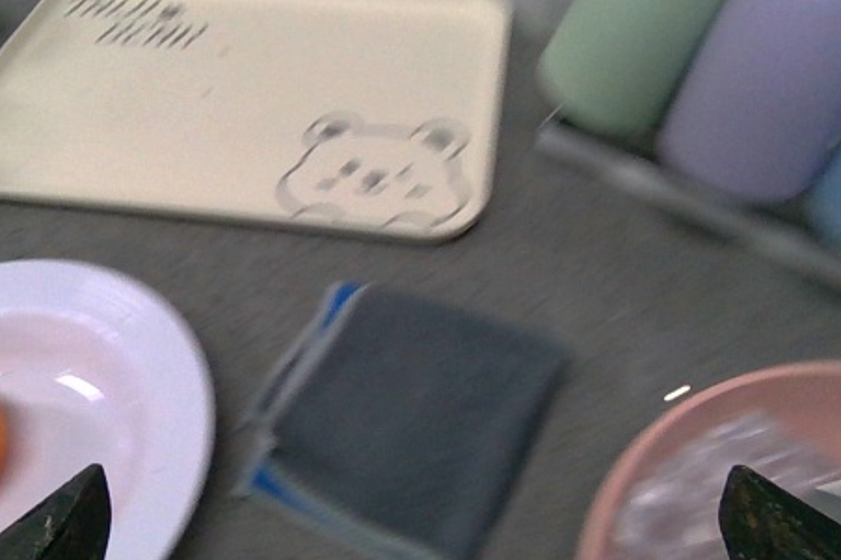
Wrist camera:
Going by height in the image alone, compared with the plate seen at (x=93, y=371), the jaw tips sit lower.
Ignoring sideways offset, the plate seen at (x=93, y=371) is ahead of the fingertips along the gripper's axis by 24 cm.
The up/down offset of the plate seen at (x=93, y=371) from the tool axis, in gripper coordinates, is 14 cm down.
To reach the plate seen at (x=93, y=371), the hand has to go left.
